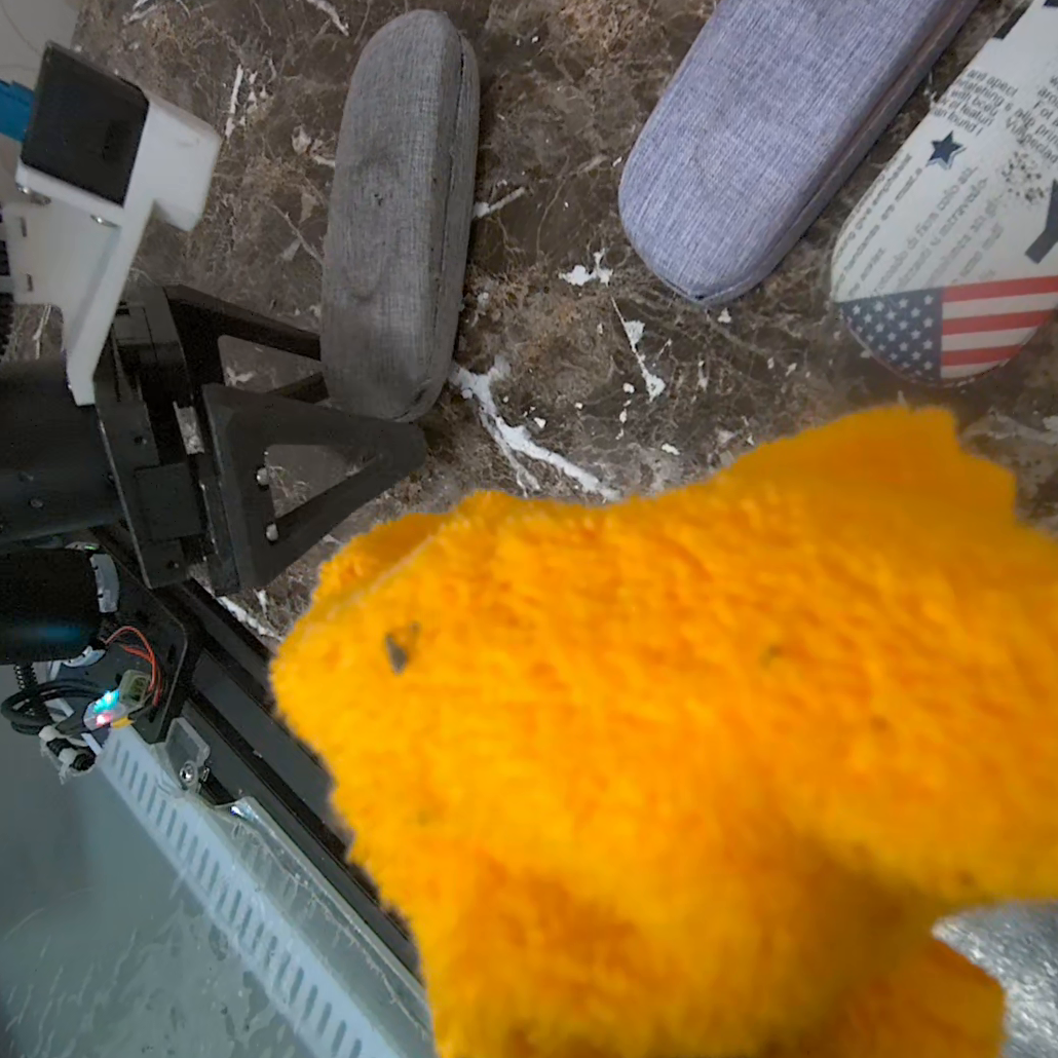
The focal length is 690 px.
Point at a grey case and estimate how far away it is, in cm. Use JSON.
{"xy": [848, 0], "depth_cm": 20.2}
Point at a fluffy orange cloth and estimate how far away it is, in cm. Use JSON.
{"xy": [705, 731], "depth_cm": 6.3}
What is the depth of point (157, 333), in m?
0.255
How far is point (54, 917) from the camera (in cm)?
44.1
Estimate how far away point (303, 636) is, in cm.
8.3
